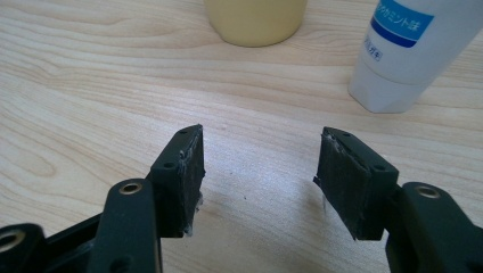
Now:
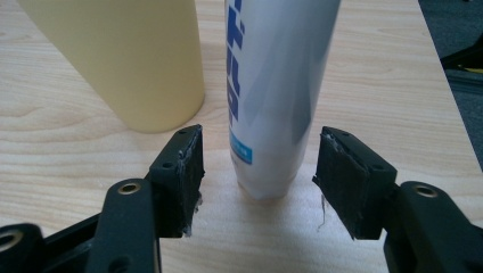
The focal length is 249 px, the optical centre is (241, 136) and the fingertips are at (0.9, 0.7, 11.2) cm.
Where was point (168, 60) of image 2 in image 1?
out of view
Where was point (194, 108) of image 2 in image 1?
[292, 28]
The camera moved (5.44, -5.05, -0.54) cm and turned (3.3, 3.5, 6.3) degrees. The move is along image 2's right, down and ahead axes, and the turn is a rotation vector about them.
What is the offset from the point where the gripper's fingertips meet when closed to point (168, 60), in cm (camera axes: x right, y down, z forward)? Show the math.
Match in image 1: out of view, so can't triangulate
Estimated depth ≈ 13.6 cm
Right of the camera = (x − centre x) × depth ÷ focal length = (168 − 241) × 13.6 ÷ 249 = -4.0 cm
Down from the camera = (y − centre y) × depth ÷ focal length = (60 − 136) × 13.6 ÷ 249 = -4.2 cm
From the fingertips = (right, down, depth) − fingertips = (-4.0, -4.2, 13.6) − (0.9, 0.7, 11.2) = (-4.9, -4.9, 2.4) cm
Would the fingertips close on that exact spot? no
